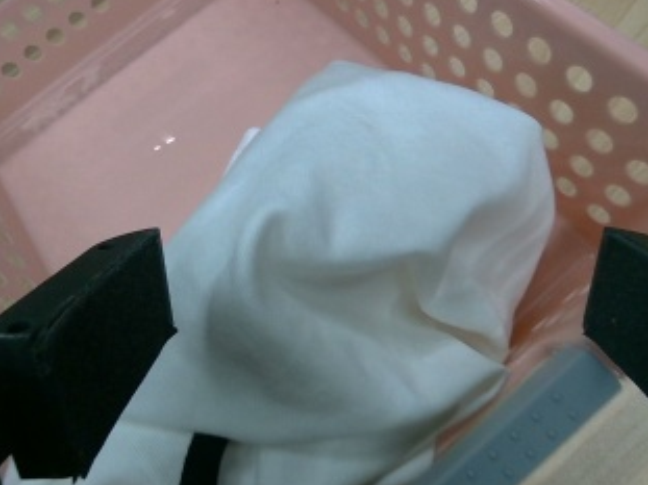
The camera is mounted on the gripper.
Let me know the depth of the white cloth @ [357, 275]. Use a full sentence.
Measured from the camera, the white cloth @ [357, 275] is 11.2 cm away.
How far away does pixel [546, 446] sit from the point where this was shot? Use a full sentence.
Looking through the camera, pixel [546, 446] is about 9.1 cm away.
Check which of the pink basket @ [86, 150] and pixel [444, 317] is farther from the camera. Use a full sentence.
Looking at the pink basket @ [86, 150] and pixel [444, 317], the one further back is the pink basket @ [86, 150].
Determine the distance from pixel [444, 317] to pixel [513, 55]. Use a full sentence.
The Euclidean distance from pixel [444, 317] to pixel [513, 55] measures 8.9 cm.
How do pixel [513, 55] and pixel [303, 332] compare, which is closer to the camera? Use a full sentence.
Between pixel [513, 55] and pixel [303, 332], the one that comes first in depth is pixel [303, 332].
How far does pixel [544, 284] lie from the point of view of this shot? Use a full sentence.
Along the camera's viewing axis, pixel [544, 284] is 17.6 cm out.
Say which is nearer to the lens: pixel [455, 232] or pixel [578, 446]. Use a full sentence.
Looking at pixel [455, 232] and pixel [578, 446], what sits nearer the lens is pixel [455, 232].
